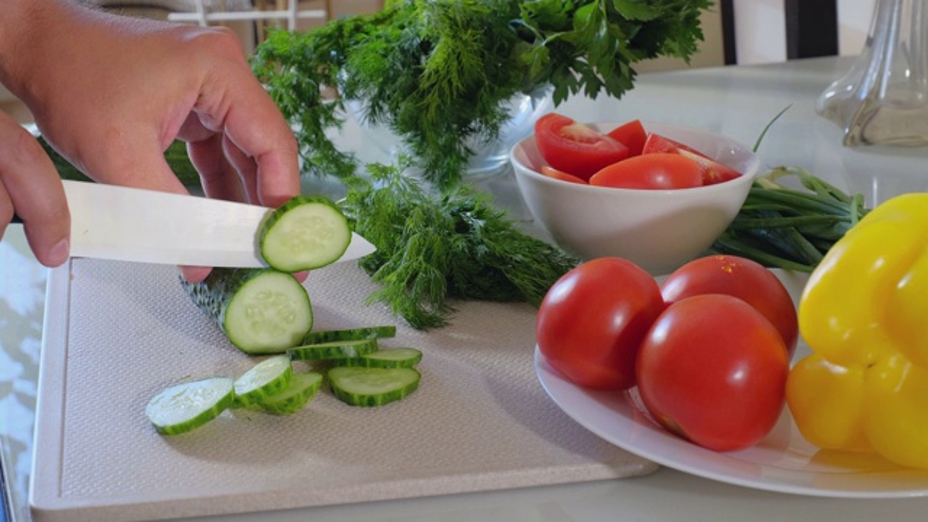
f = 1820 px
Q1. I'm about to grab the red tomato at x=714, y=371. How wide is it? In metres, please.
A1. roughly 0.067m

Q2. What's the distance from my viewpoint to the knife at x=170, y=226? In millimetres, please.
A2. roughly 922mm

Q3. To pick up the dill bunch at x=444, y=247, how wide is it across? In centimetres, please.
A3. roughly 8.4cm

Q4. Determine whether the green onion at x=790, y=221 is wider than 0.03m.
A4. yes

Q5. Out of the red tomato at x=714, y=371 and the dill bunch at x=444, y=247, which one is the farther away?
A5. the dill bunch

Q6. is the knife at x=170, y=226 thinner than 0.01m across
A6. no

